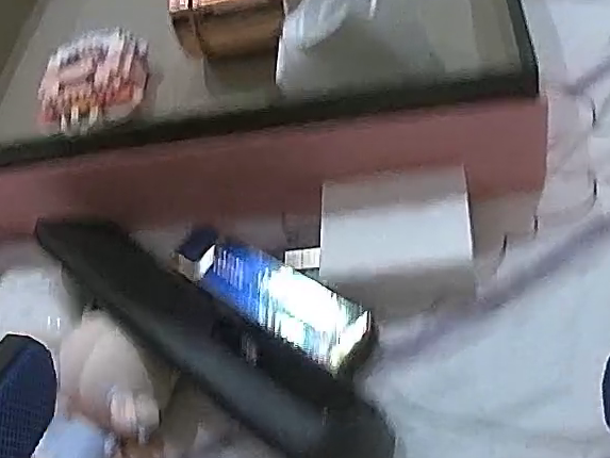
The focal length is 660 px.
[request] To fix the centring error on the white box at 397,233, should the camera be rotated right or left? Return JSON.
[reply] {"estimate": "right"}
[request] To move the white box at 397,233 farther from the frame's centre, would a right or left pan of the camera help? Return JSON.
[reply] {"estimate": "left"}
